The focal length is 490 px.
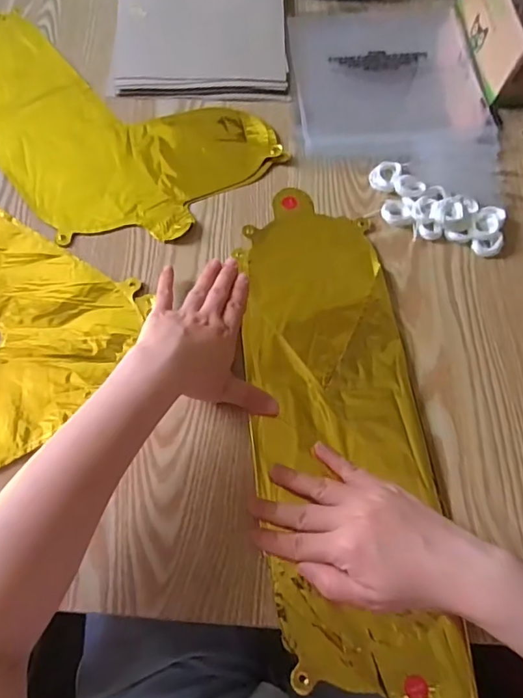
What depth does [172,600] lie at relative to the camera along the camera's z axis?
34.1 centimetres

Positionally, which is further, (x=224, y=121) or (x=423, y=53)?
(x=423, y=53)

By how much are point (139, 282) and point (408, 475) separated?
0.914ft

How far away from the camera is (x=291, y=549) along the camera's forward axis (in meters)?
0.350

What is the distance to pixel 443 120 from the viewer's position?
1.868 ft

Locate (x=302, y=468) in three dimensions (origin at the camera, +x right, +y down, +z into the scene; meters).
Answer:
(0.030, 0.094, 0.389)

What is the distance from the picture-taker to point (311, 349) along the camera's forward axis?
430 millimetres

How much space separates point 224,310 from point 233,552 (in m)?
0.194

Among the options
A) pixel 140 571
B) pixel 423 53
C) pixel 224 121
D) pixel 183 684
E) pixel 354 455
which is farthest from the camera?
pixel 423 53

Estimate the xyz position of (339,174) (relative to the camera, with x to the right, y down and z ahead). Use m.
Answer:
(0.078, -0.181, 0.519)

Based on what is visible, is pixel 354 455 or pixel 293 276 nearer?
pixel 354 455

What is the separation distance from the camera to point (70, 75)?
0.547 m

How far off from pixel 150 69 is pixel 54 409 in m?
0.415

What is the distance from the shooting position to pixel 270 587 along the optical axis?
353 millimetres

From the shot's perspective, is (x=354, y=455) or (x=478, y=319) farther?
(x=478, y=319)

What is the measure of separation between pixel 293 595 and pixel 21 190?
0.448 meters

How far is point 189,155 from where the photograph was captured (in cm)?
51.0

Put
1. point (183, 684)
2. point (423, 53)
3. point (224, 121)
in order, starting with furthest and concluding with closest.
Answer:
point (423, 53)
point (224, 121)
point (183, 684)

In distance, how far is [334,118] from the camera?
55.2cm

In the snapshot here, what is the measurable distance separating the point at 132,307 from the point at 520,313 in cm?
34.8

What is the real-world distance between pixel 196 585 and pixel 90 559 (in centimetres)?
8.1

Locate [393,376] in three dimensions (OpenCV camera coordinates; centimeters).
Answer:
(10.8, 2.3, 42.5)

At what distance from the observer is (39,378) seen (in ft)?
1.284
